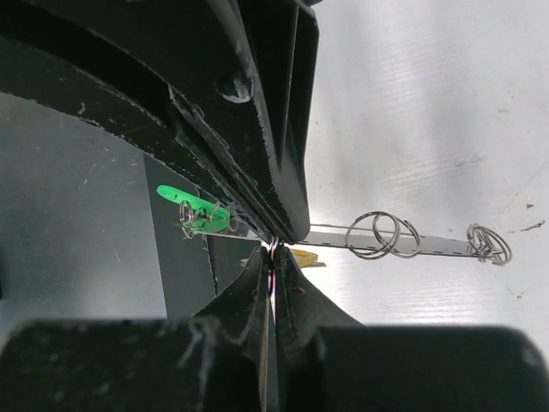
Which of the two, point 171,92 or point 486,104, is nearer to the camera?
point 171,92

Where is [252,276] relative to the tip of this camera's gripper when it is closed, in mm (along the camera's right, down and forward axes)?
(-6, 1, -42)

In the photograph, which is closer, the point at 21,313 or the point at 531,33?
the point at 531,33

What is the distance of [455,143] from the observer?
0.30 m

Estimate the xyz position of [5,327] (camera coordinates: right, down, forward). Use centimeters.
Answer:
(-37.6, 17.0, 51.3)

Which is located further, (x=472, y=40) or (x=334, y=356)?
(x=472, y=40)

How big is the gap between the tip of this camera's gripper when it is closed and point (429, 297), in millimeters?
216

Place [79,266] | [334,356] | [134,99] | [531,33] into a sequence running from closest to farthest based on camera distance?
[334,356] → [134,99] → [531,33] → [79,266]

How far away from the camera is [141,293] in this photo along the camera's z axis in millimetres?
426

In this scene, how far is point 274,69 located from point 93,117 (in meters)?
0.05

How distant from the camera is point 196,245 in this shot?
1.301 ft

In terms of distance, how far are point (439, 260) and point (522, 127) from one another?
0.401 ft

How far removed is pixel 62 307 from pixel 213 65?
50.7cm

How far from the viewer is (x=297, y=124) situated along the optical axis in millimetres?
134

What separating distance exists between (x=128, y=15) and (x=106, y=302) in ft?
1.49

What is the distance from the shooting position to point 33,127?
19.21 inches

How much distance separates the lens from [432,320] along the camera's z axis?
0.31 metres

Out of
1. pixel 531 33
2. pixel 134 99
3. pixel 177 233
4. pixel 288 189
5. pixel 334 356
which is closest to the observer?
pixel 334 356

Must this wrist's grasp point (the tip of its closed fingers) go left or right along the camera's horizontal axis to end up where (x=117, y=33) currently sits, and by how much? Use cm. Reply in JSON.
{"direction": "left", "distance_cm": 2.4}

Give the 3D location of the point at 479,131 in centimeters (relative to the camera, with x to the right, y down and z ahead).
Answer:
(16.5, -6.0, 29.7)

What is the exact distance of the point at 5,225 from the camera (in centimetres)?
51.2

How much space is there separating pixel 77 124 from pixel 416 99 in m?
0.39

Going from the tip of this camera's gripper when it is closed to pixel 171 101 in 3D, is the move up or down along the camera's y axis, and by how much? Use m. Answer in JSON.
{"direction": "up", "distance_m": 0.043}

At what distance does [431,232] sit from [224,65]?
0.929 ft

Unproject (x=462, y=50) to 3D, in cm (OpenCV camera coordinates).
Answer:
(15.4, -12.8, 30.2)

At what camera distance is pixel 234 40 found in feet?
0.21

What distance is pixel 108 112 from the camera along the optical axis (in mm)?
82
